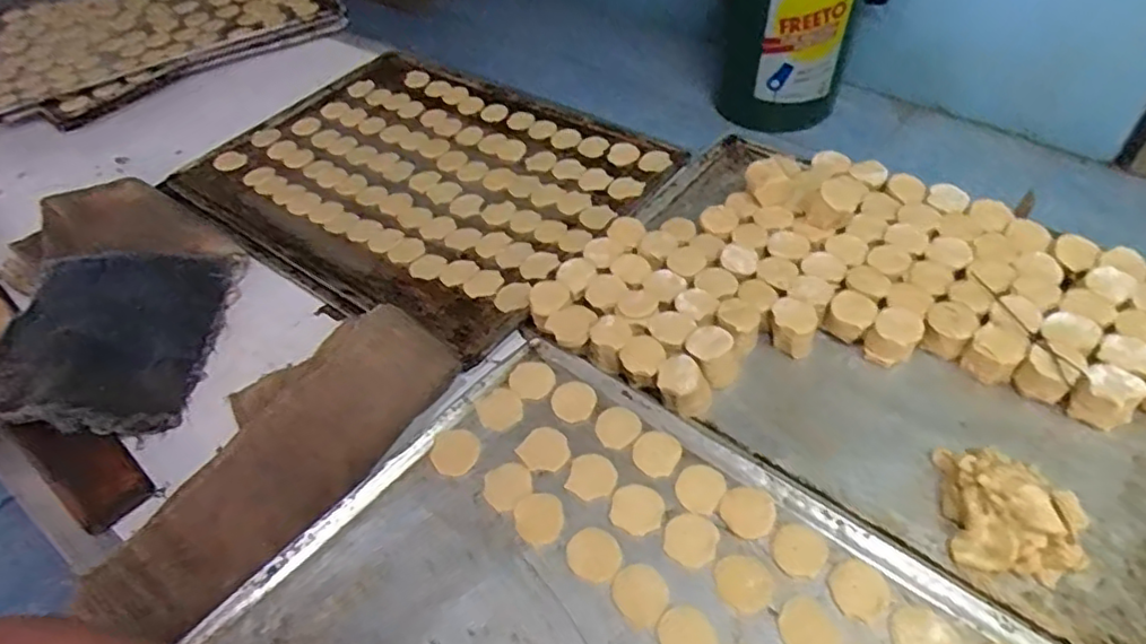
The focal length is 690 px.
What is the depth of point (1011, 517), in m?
0.390
